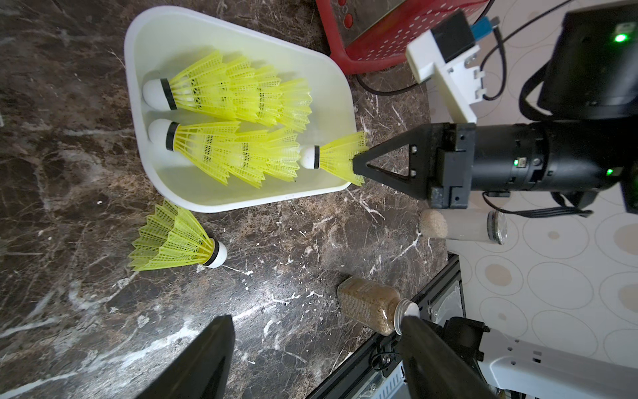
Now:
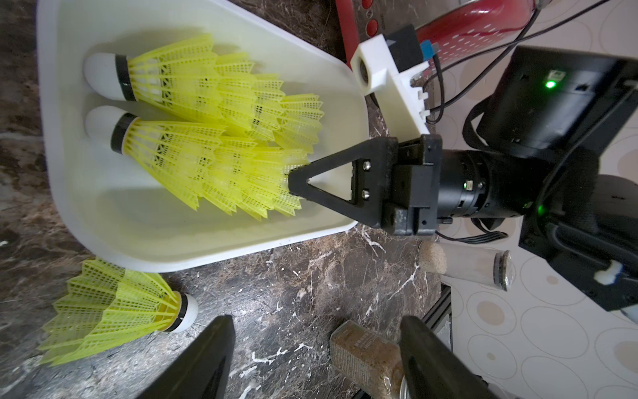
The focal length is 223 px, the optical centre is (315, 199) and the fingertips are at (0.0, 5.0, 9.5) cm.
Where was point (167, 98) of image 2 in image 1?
[197, 103]
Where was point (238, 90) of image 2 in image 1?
[245, 88]
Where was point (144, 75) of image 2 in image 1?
[181, 89]
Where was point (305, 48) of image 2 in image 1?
[291, 47]
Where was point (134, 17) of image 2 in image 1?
[170, 49]
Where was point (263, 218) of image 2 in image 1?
[270, 184]
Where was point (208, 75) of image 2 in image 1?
[222, 80]
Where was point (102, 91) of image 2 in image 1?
[156, 106]
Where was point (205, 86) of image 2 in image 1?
[221, 89]
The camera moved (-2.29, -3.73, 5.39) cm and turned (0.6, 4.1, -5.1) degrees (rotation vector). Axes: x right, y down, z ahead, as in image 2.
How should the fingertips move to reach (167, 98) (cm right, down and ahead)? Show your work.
Match in image 1: (197, 103)
Lens distortion: small, but non-square pixels can throw off triangulation
Estimated depth ≈ 15.6 cm
Right of the camera ≈ -10.4 cm
Down from the camera ≈ -6.6 cm
From the fingertips = (right, down, depth) − fingertips = (-10.4, -6.6, 15.6) − (0.0, 5.0, 9.5) = (-10.4, -11.6, 6.1) cm
Between the fingers? no
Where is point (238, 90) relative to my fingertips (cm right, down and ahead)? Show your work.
Match in image 1: (245, 88)
Lens distortion: small, but non-square pixels can throw off triangulation
Estimated depth ≈ 16.9 cm
Right of the camera ≈ -5.9 cm
Down from the camera ≈ -7.7 cm
From the fingertips = (right, down, depth) − fingertips = (-5.9, -7.7, 16.9) − (0.0, 5.0, 9.5) = (-5.9, -12.7, 7.4) cm
Between the fingers? no
